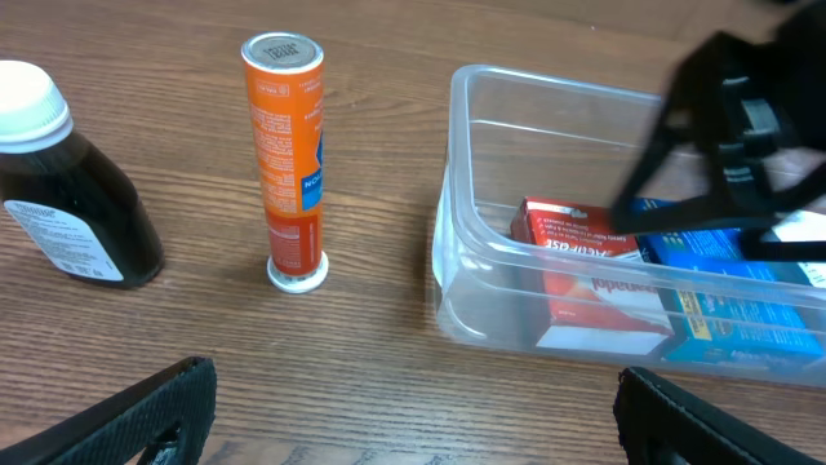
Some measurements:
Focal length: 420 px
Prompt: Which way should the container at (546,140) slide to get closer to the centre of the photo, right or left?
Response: left

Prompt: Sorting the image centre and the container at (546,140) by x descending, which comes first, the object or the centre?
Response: the object

